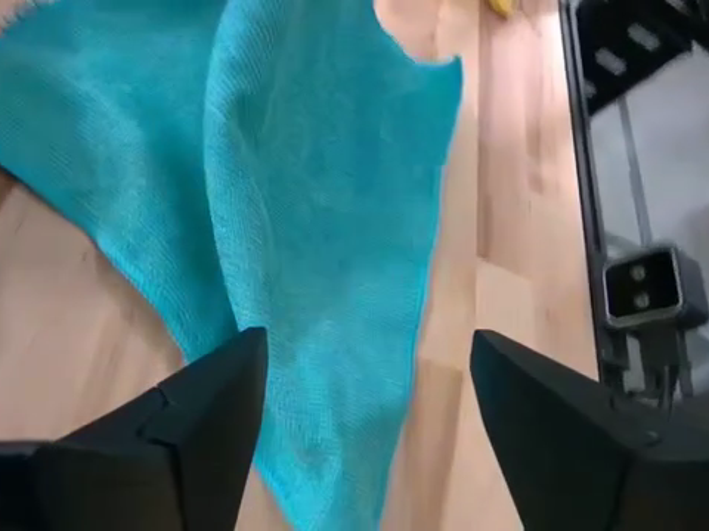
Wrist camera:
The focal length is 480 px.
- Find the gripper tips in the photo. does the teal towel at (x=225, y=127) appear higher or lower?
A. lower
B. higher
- B
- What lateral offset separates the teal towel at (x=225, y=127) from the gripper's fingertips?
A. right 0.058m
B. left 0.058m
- B
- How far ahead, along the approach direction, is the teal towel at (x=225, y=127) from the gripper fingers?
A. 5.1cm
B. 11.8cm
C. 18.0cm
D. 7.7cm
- B
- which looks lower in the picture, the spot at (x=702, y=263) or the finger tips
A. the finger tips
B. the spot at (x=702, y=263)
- A
